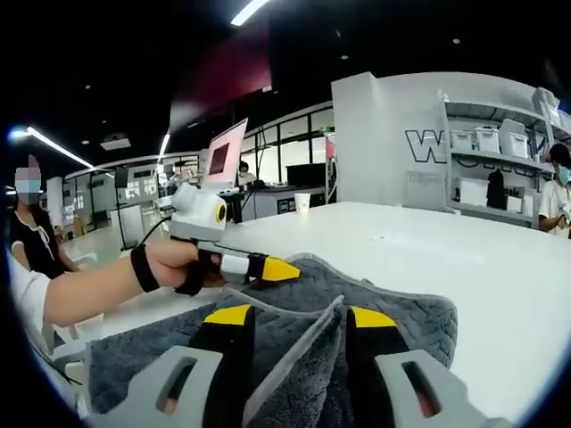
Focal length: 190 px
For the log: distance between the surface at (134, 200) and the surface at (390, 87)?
690.8 cm
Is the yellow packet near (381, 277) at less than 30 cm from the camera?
not visible
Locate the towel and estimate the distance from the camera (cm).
(393, 312), 16.6 cm
